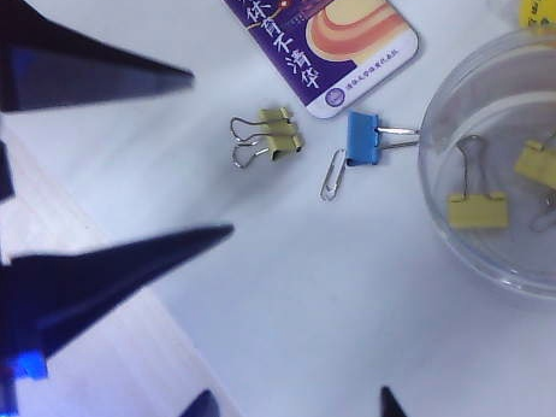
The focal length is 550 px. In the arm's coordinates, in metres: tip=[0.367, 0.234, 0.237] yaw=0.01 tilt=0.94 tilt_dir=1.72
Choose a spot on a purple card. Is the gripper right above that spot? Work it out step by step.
Purple card: at (320, 21)
Where the gripper would land: (402, 400)
Gap right in the image ≈ -0.040 m
Gap up in the image ≈ 0.190 m
Image right, in the arm's axes = (cos(yaw), sin(yaw)) = (cos(0.01), sin(0.01)) = (1.000, 0.010)
Image up, in the arm's axes = (-sin(yaw), cos(yaw)) = (-0.010, 1.000)
Move = gap right · image right + gap up · image up = -0.040 · (1.000, 0.010) + 0.190 · (-0.010, 1.000) = (-0.042, 0.190) m
Target = tip + move = (0.367, 0.234) + (-0.042, 0.190) = (0.325, 0.424) m
Length of the move = √((-0.042)² + 0.190²) = 0.195 m
Lined up (within 0.02 m)? 0.195 ≥ 0.02, so no
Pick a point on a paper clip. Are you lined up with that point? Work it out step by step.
Paper clip: at (330, 175)
Where the gripper would land: (402, 400)
Gap right in the image ≈ -0.034 m
Gap up in the image ≈ 0.104 m
Image right, in the arm's axes = (cos(yaw), sin(yaw)) = (cos(0.01), sin(0.01)) = (1.000, 0.010)
Image up, in the arm's axes = (-sin(yaw), cos(yaw)) = (-0.010, 1.000)
Move = gap right · image right + gap up · image up = -0.034 · (1.000, 0.010) + 0.104 · (-0.010, 1.000) = (-0.035, 0.104) m
Target = tip + move = (0.367, 0.234) + (-0.035, 0.104) = (0.332, 0.338) m
Length of the move = √((-0.035)² + 0.104²) = 0.110 m
Lined up (within 0.02 m)? 0.110 ≥ 0.02, so no
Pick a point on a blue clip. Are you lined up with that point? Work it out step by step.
Blue clip: at (365, 136)
Where the gripper would land: (402, 400)
Gap right in the image ≈ -0.015 m
Gap up in the image ≈ 0.120 m
Image right, in the arm's axes = (cos(yaw), sin(yaw)) = (cos(0.01), sin(0.01)) = (1.000, 0.010)
Image up, in the arm's axes = (-sin(yaw), cos(yaw)) = (-0.010, 1.000)
Move = gap right · image right + gap up · image up = -0.015 · (1.000, 0.010) + 0.120 · (-0.010, 1.000) = (-0.016, 0.120) m
Target = tip + move = (0.367, 0.234) + (-0.016, 0.120) = (0.351, 0.354) m
Length of the move = √((-0.016)² + 0.120²) = 0.121 m
Lined up (within 0.02 m)? 0.121 ≥ 0.02, so no
